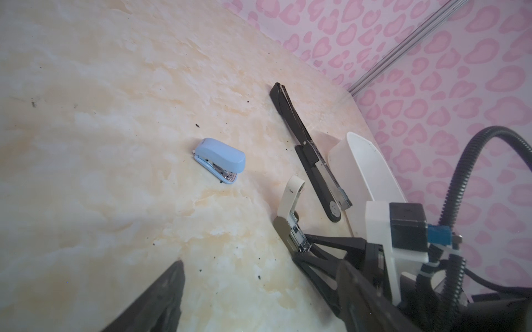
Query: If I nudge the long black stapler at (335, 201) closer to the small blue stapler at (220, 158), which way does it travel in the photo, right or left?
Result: left
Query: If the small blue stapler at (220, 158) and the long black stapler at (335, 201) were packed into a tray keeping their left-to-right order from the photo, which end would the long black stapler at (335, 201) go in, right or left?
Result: right
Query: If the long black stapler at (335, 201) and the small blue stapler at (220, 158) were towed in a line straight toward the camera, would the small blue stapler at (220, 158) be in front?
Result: yes
